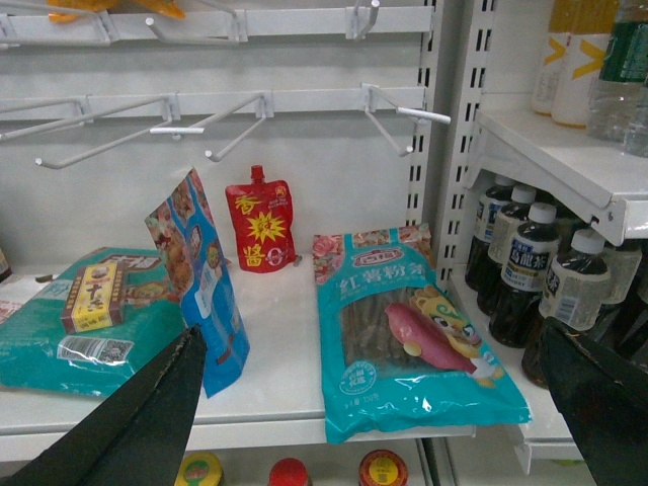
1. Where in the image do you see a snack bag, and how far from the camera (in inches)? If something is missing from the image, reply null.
(405, 335), 18.5 inches
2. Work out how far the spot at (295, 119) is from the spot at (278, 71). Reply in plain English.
~2.8 inches
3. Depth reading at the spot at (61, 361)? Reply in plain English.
17.2 inches.
